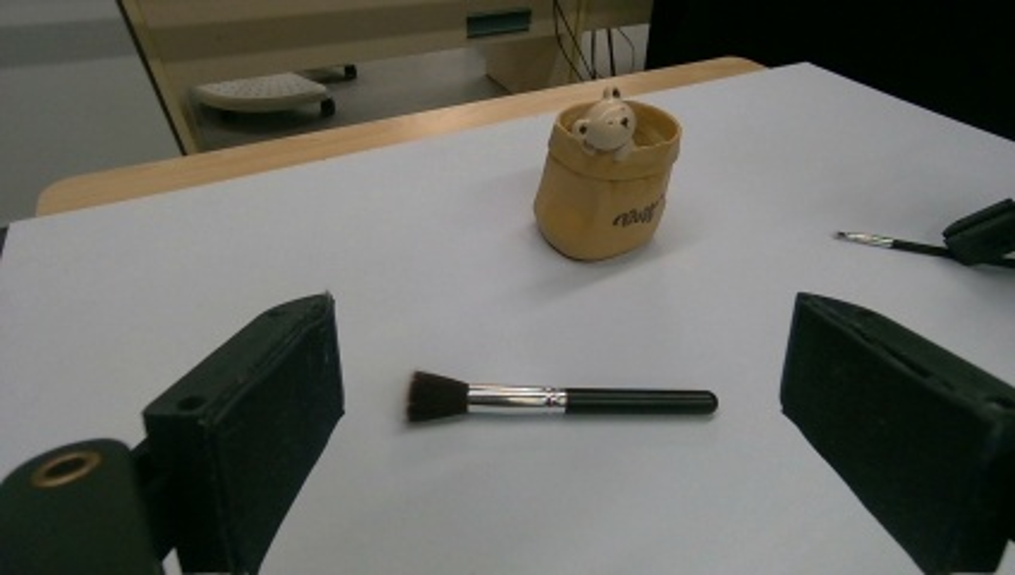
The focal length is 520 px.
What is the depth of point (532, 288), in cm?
31.3
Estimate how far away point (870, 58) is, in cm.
120.5
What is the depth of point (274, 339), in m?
0.077
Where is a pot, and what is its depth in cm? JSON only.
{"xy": [606, 180], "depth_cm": 29.4}
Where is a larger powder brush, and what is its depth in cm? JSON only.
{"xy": [563, 398], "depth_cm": 24.3}
